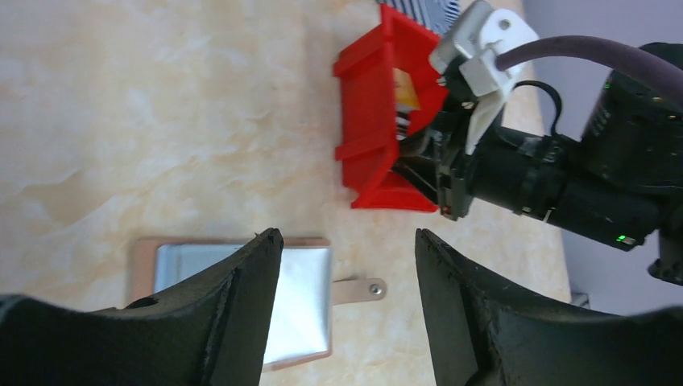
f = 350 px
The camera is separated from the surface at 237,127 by 28.4 cm.
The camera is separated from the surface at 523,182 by 22.9 cm.
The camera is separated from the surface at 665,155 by 16.4 cm.
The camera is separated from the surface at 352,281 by 33.9 cm.
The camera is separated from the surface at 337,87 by 36.1 cm.
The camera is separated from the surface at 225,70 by 28.4 cm.
